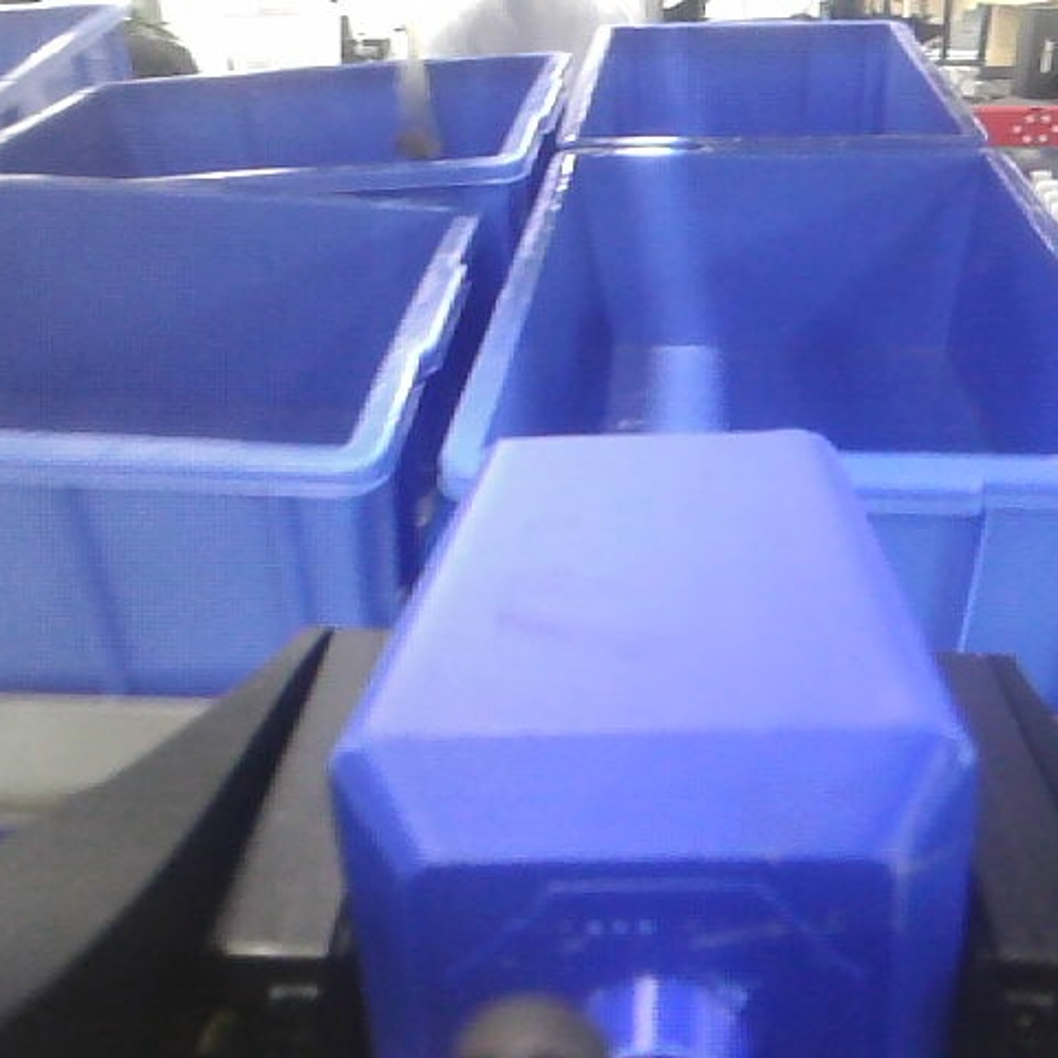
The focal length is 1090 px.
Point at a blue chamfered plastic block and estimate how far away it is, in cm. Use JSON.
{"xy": [655, 765], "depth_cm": 7.2}
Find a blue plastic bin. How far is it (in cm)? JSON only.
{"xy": [889, 303], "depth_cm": 89.8}
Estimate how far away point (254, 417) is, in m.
0.817
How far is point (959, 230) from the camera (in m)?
0.852
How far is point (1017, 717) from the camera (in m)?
0.098
